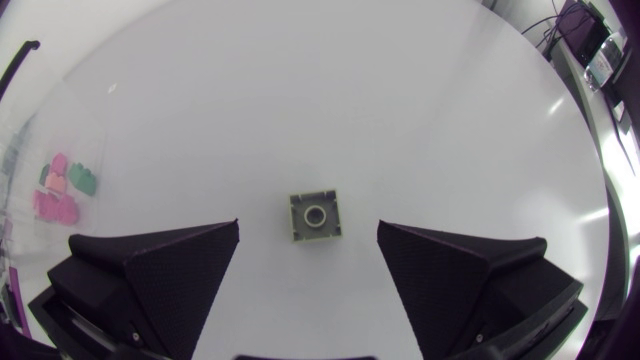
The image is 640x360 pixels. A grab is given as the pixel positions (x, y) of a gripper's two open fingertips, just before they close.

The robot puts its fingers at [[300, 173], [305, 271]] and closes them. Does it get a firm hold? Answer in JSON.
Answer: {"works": true}

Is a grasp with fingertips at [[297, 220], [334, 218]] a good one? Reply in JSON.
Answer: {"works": false, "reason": "too_narrow"}

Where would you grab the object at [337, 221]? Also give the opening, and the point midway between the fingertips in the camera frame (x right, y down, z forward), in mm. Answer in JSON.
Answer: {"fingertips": [[276, 223], [354, 215]], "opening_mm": 54, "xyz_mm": [3, 35, 151]}

